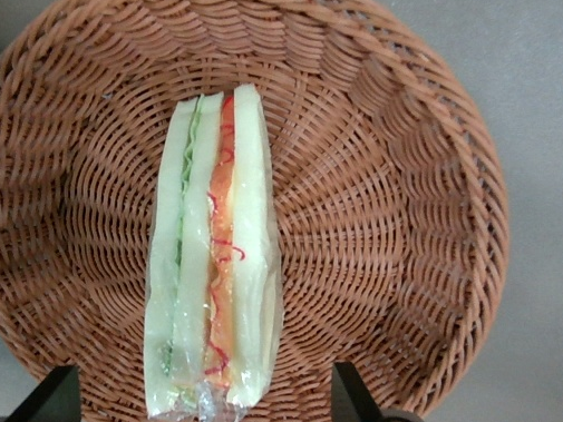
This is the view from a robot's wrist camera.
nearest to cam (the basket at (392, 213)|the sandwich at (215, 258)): The sandwich.
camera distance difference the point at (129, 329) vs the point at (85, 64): 7.8 cm.
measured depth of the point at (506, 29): 23.5 cm.
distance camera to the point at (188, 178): 19.6 cm.
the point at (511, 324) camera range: 29.0 cm.
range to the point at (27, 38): 19.7 cm.
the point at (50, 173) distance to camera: 25.8 cm.
